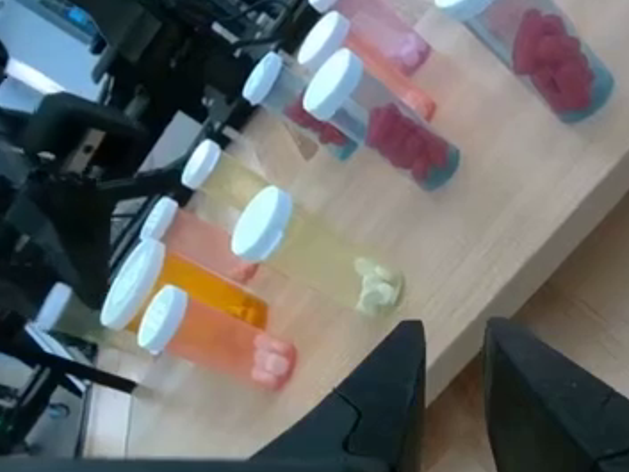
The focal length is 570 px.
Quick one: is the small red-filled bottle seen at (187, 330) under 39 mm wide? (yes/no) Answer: Yes.
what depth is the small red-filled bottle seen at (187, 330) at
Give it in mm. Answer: Roughly 233 mm.
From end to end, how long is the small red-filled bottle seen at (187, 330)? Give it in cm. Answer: Approximately 7.0 cm.
